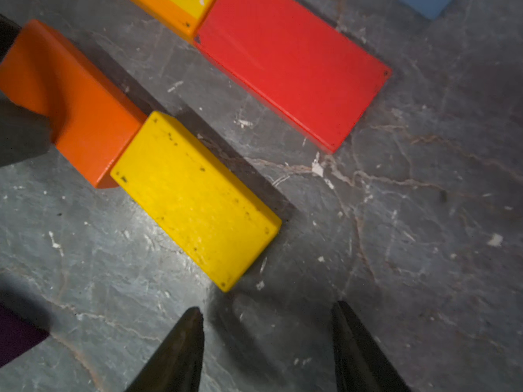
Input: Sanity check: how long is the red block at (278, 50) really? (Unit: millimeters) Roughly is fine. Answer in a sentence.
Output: A ruler laid along the red block at (278, 50) would read about 59 mm.
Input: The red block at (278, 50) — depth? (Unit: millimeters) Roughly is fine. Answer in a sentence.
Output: The scene depth at the red block at (278, 50) is 84 mm.
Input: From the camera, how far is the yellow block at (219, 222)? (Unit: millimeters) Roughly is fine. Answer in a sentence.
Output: In this image, the depth of the yellow block at (219, 222) is roughly 89 mm.
